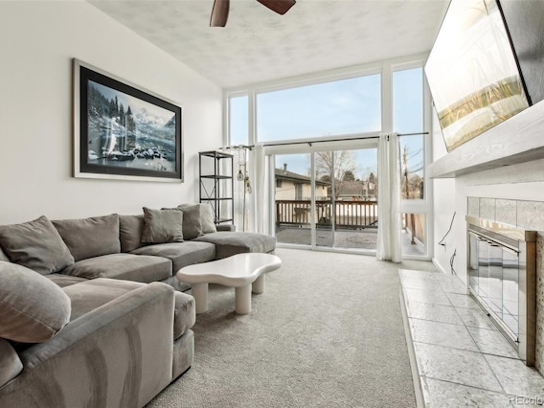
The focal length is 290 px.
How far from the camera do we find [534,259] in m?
1.41

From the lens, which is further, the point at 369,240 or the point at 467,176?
the point at 369,240

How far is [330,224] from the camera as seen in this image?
505cm

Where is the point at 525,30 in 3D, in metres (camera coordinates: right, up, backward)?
(1.34, 0.92, -1.57)

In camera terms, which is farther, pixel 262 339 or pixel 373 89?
pixel 373 89

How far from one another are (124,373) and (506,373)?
1.67 m

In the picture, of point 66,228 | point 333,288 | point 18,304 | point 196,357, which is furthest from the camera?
point 333,288

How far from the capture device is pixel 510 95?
1381mm

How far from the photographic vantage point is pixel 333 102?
4.91 meters

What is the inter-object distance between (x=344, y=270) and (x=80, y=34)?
4004 mm

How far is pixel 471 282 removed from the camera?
7.40 feet

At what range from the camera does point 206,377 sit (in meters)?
1.56

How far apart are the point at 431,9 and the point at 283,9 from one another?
209cm

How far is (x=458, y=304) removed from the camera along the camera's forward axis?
210 cm

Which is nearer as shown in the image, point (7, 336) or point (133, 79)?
point (7, 336)

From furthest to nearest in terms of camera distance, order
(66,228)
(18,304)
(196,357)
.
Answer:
(66,228), (196,357), (18,304)

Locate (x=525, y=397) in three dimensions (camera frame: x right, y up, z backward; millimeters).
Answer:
(991, -760, -1159)

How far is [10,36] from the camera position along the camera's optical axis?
7.69 ft

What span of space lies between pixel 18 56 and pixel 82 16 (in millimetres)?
883

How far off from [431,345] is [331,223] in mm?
3517

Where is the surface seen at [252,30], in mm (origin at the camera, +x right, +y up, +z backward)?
(-248, 2149, -3547)

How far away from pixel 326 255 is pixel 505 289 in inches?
119

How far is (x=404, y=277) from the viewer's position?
8.85 ft
